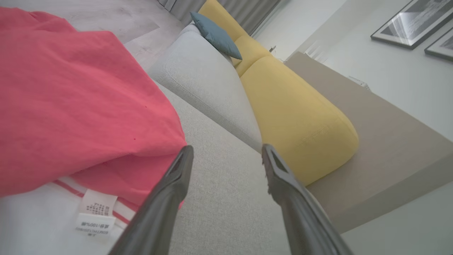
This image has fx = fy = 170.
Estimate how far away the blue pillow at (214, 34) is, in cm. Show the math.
True span ≈ 65.8 cm
Endpoints: (191, 12), (241, 59)
Span in the image = √((241 - 191)² + (59 - 12)²) = 69 px
Depth = focal length × true span / span in the image = 170 × 65.8 / 69 = 162.1 cm
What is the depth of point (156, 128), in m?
0.180
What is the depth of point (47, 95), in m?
0.109
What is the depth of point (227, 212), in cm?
28.0
